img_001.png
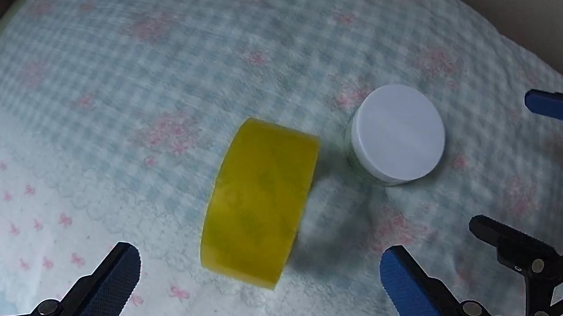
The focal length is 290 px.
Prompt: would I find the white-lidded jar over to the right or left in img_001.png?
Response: right

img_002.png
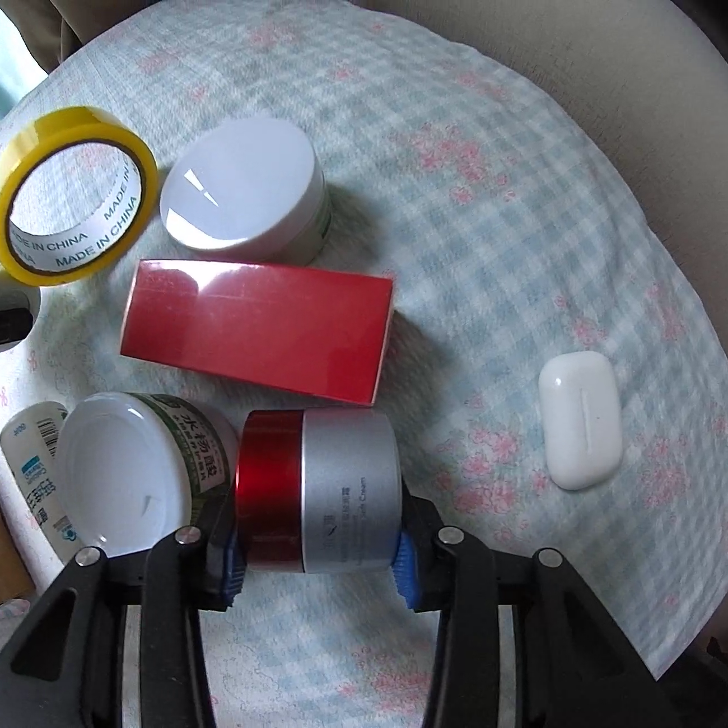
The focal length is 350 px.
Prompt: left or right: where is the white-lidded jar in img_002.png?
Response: left

